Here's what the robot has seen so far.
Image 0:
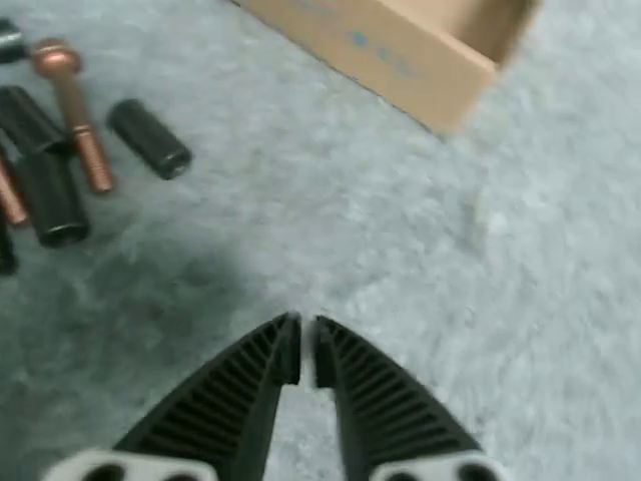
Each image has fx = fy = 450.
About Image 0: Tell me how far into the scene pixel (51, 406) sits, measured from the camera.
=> About 6.2 inches.
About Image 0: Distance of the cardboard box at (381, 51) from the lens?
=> About 8.4 inches.
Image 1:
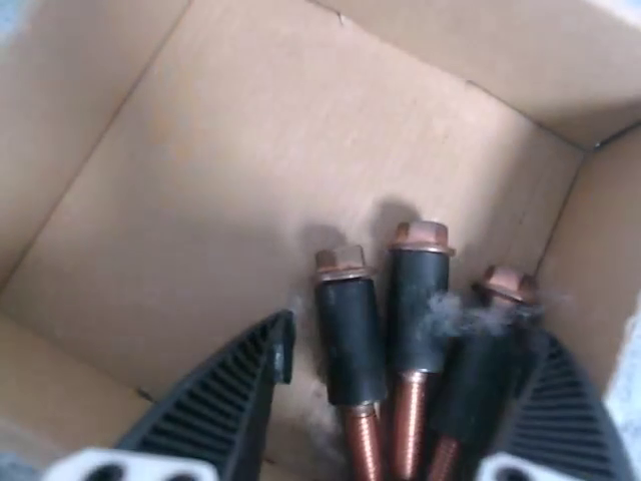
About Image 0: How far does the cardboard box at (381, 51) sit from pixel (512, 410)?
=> About 6.7 inches.
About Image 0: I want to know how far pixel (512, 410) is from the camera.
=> About 7.5 inches.
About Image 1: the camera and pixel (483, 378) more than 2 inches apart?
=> Yes.
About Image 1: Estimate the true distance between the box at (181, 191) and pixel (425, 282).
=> About 3.1 inches.
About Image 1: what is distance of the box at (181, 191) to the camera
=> About 5.6 inches.
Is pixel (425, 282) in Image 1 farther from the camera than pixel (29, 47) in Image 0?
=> No.
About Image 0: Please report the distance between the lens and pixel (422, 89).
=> About 8.6 inches.
